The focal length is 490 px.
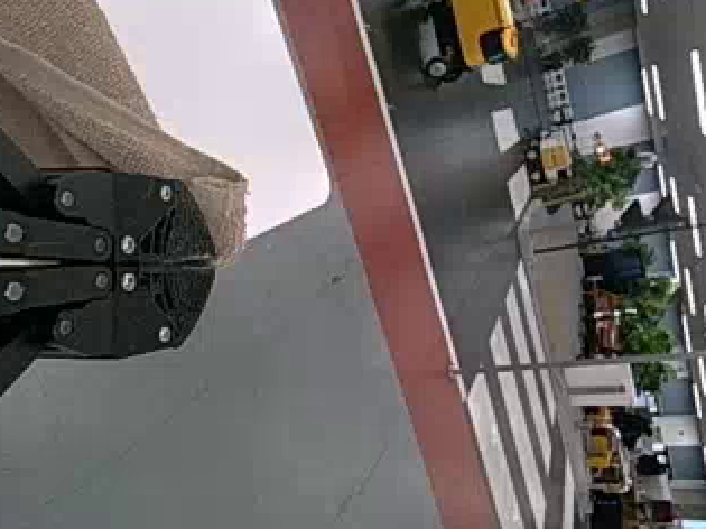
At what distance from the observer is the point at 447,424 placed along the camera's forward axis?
311.2 cm

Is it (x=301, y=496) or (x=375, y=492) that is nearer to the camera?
(x=301, y=496)

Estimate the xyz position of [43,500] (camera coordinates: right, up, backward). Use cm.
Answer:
(-64.3, -49.3, -104.4)

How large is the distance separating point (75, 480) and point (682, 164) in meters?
11.381

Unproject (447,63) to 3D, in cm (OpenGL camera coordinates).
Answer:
(77.1, 163.4, -390.2)

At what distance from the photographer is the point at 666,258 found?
40.906 ft

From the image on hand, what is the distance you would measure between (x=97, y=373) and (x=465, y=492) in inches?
108.15

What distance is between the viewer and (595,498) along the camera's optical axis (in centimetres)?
769.2

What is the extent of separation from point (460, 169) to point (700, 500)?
13298mm

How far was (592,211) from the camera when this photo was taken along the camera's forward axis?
317.95 inches

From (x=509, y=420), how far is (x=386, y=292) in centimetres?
253.7

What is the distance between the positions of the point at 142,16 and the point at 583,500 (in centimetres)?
850.4

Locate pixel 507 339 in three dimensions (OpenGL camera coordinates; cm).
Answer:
(157.4, -76.1, -486.5)

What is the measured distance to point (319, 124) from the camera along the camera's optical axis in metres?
2.345

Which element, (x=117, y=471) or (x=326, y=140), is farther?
(x=326, y=140)

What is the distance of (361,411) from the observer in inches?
87.84

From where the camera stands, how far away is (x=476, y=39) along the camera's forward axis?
146.62 inches

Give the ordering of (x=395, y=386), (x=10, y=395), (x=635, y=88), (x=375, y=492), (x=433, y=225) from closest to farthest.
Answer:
(x=10, y=395) < (x=375, y=492) < (x=395, y=386) < (x=433, y=225) < (x=635, y=88)

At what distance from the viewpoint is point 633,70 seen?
12.411m

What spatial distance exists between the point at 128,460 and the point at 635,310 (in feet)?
42.380

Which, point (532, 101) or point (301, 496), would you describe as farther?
point (532, 101)

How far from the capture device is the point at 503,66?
784.5 centimetres

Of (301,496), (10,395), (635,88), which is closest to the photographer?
(10,395)
